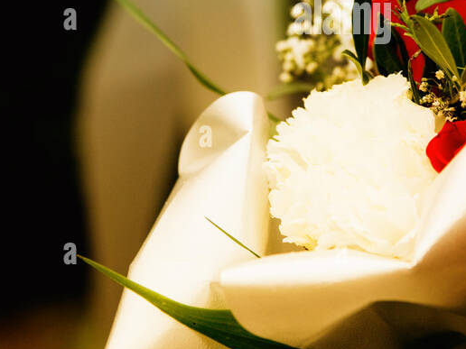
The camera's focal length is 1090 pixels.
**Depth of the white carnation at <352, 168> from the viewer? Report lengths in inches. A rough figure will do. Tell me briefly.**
Looks like 17 inches.

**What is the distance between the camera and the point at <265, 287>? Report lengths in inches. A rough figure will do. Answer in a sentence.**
The point at <265, 287> sits about 16 inches away.

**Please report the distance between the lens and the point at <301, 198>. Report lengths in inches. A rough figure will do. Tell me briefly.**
About 18 inches from the camera.

